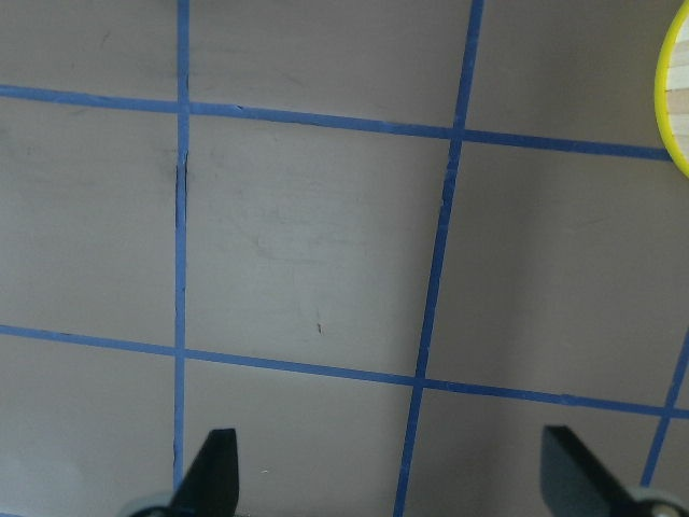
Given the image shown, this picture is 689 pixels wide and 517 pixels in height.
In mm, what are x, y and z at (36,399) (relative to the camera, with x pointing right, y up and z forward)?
(-333, -151, 528)

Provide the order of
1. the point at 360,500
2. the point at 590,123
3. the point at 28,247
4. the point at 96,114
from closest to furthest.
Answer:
the point at 590,123 < the point at 96,114 < the point at 28,247 < the point at 360,500

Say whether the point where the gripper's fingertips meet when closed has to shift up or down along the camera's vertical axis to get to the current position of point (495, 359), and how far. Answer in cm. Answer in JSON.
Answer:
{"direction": "down", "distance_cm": 3.9}

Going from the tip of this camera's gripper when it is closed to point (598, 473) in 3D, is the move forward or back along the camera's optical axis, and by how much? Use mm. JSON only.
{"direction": "back", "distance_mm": 43}

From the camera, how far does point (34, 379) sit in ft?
1.713

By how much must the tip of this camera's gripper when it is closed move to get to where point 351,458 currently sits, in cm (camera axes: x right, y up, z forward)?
(-1.0, -15.0, 35.6)

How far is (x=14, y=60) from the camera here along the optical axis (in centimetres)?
43.9

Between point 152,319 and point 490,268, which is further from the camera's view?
point 152,319

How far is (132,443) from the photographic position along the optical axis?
1.748 feet

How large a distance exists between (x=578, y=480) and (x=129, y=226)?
445mm

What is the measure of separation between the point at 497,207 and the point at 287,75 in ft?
0.705

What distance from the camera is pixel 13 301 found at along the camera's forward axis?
19.69 inches

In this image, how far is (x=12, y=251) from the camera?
0.487 m

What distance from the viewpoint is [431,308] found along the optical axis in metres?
0.469

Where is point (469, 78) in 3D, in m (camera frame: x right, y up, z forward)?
(0.100, 0.149, 0.414)

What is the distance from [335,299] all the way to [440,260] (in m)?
0.106

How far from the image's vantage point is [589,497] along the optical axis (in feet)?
0.383

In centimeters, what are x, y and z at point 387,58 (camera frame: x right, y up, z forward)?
(3.1, 16.6, 41.5)

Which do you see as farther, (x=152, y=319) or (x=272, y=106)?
(x=152, y=319)

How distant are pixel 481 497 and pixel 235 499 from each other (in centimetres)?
44.8

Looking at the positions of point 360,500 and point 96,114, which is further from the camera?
point 360,500

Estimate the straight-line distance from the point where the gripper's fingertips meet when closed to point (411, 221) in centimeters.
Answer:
30.6

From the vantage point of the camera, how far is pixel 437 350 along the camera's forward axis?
1.572ft

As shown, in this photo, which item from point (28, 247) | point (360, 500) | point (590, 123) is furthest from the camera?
point (360, 500)

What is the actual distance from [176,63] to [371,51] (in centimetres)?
16.9

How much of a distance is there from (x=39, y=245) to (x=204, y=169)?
185mm

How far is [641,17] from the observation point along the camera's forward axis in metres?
0.393
